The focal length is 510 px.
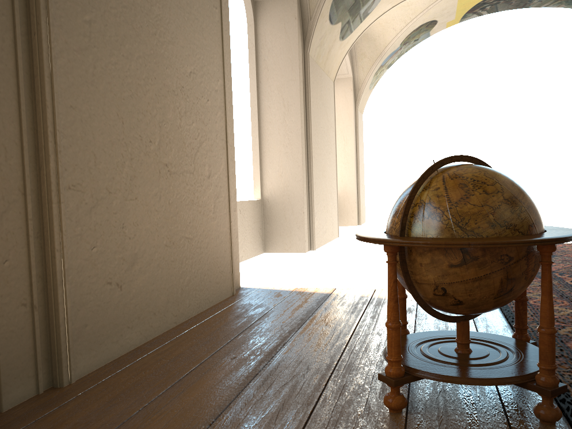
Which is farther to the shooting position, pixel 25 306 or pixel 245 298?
pixel 245 298

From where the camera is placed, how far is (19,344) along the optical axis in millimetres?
3179

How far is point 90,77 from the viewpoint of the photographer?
378 cm

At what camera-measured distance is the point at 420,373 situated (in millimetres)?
2817

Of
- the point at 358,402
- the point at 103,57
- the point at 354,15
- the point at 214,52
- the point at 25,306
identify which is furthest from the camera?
the point at 354,15

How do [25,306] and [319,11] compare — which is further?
[319,11]

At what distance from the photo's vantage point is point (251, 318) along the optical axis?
5.13 m

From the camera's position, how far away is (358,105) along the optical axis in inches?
725

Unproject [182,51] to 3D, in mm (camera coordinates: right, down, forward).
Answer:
(-1060, -1661, 5231)

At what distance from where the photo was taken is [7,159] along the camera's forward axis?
3.13 metres

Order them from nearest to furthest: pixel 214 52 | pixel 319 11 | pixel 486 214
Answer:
pixel 486 214 < pixel 214 52 < pixel 319 11

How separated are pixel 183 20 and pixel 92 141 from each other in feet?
6.93

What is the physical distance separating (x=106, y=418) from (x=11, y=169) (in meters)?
1.61

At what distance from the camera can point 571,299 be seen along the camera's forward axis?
211 inches

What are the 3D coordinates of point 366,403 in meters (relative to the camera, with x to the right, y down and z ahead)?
(0.47, 1.12, 2.99)

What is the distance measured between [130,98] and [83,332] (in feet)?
6.35

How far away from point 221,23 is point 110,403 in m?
4.70

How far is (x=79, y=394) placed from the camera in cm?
328

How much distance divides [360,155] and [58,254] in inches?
642

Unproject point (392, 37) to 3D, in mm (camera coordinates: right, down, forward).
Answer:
(3540, -5855, 17020)

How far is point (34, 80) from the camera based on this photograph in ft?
11.0

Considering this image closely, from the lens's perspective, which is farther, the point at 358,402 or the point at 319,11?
the point at 319,11

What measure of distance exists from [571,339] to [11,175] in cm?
421
